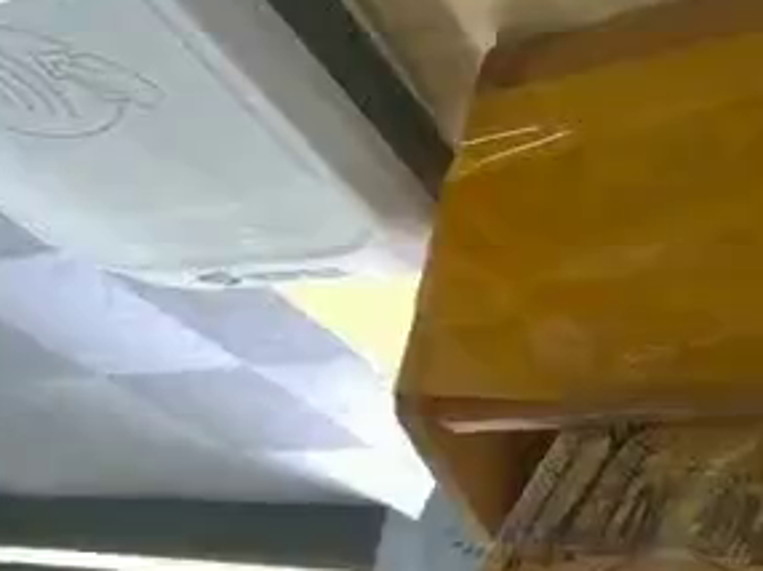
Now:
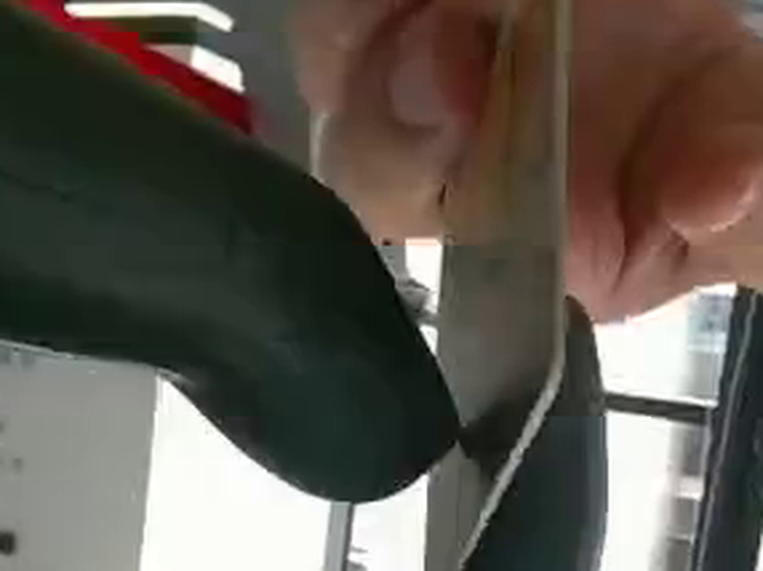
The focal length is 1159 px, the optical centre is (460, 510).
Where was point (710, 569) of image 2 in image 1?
out of view
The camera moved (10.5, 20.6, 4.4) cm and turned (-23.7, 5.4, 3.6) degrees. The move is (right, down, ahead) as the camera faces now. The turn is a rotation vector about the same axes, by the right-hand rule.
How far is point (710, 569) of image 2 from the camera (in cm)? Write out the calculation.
Same point in image 1: out of view, so can't triangulate
Estimated depth ≈ 341.1 cm
